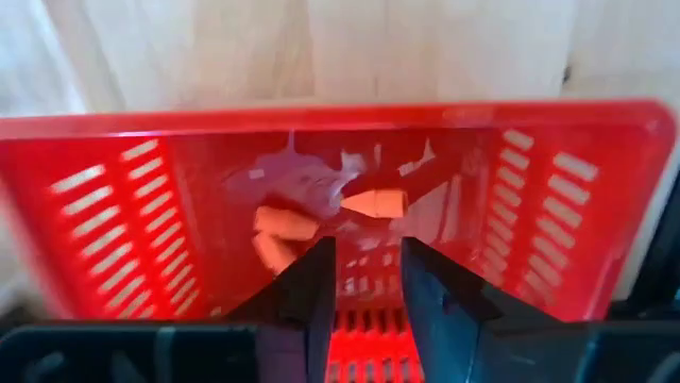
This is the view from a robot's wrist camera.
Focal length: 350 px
With respect to the gripper, is the slotted red plastic bin seen at x=96, y=192 located on the left or on the right?
(A) left (B) right
(A)
tell me up or down in the wrist image to point at the slotted red plastic bin seen at x=96, y=192
(A) down (B) up
(B)
i need the depth for the slotted red plastic bin seen at x=96, y=192
(A) 6.6 cm (B) 17.1 cm (C) 27.5 cm (D) 10.7 cm
(D)
